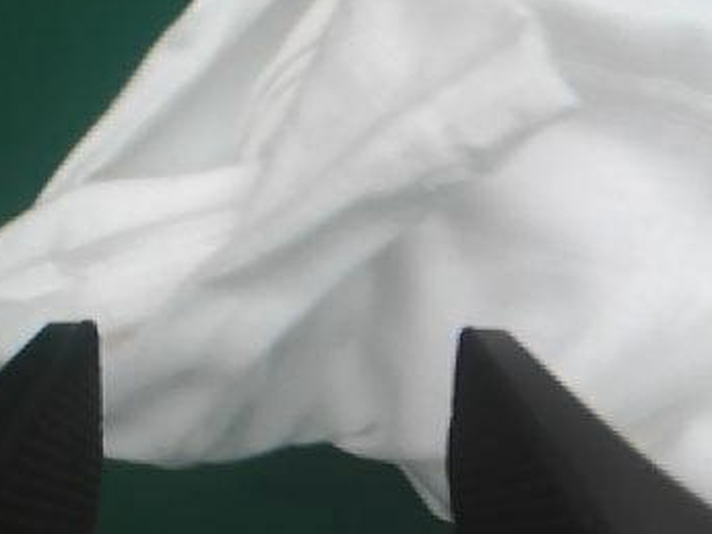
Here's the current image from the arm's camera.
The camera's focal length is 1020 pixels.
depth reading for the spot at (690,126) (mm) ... 209
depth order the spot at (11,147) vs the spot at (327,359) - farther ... spot at (11,147)
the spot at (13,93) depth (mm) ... 318
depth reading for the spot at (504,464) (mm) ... 103
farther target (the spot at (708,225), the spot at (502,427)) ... spot at (708,225)
